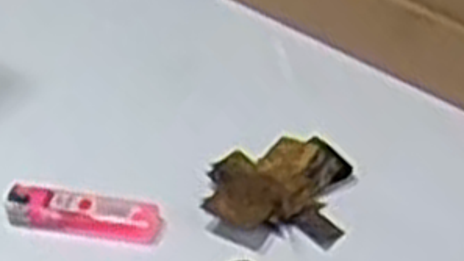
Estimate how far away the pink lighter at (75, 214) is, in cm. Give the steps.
Edges: (5, 203), (163, 226)
Real size ~ 8.1 cm
Apparent size = sqrt((163 - 5)**2 + (226 - 203)**2) = 160 px
Focal length ~ 1240 px
Depth = focal length * real size / apparent size = 1240 * 8.1 / 160 = 62.8 cm
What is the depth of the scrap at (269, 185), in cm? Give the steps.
Edges: (207, 177), (353, 177)
Real size ~ 7.7 cm
Apparent size = 353 - 207 = 146 px
Depth = focal length * real size / apparent size = 1240 * 7.7 / 146 = 65.4 cm
